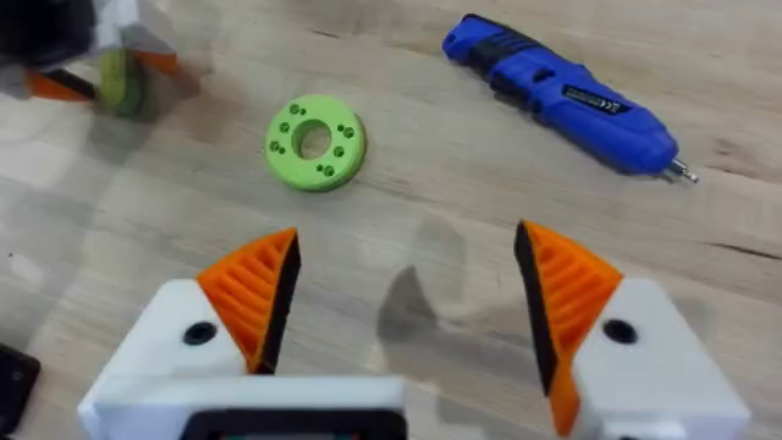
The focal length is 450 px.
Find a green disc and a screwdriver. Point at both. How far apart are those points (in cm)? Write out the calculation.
Green disc: at (310, 111), depth ≈ 40.8 cm
Screwdriver: at (544, 83), depth ≈ 35.9 cm
Offset across the image ≈ 19.7 cm
Depth offset = 40.8 - 35.9 = 4.9 cm
Total distance = sqrt(offset across the image^2 + depth offset^2) = sqrt(19.7^2 + 4.9^2) = 20.3 cm
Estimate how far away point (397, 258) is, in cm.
38.9
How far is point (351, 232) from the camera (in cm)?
40.0
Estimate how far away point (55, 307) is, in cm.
43.0
